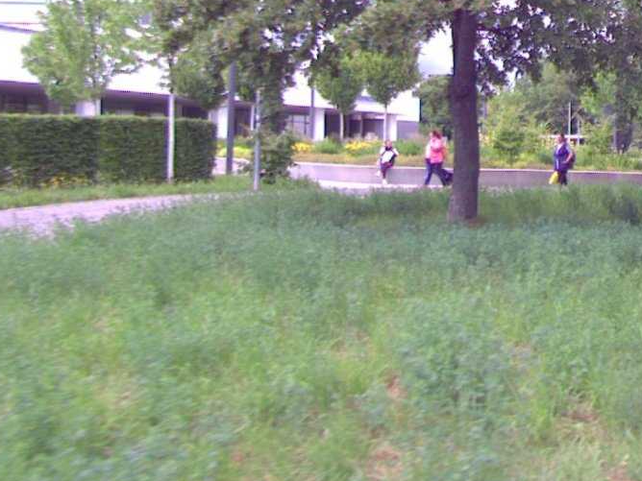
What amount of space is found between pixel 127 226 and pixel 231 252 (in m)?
2.09

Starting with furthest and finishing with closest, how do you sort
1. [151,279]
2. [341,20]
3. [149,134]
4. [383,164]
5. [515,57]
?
[383,164] > [149,134] > [515,57] > [341,20] > [151,279]

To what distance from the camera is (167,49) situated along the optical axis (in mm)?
10897

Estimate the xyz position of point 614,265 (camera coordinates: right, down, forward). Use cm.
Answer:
(221, 21, 708)

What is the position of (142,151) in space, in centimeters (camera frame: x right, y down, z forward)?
(-409, -210, 2426)

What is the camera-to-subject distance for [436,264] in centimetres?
778

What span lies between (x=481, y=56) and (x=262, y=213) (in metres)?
5.55

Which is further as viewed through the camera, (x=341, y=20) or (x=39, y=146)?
(x=39, y=146)

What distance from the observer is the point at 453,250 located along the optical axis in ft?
25.5

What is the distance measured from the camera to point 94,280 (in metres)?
7.79

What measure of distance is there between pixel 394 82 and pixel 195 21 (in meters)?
24.9

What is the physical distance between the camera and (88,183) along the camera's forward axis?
75.4 ft

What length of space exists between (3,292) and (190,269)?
133cm

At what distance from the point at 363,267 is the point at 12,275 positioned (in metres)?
2.52

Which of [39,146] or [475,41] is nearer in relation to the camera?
[475,41]

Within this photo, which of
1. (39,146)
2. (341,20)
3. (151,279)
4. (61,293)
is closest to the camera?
(151,279)

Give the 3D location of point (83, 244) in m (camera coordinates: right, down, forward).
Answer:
(-2.02, 0.00, 9.25)

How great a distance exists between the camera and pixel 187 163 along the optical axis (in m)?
25.4

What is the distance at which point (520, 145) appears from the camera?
98.0ft

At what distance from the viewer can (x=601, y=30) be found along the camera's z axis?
10936 millimetres

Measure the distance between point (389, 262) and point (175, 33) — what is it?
3.80 m

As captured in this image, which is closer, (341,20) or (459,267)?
(459,267)

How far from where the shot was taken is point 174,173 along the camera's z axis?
82.7 ft
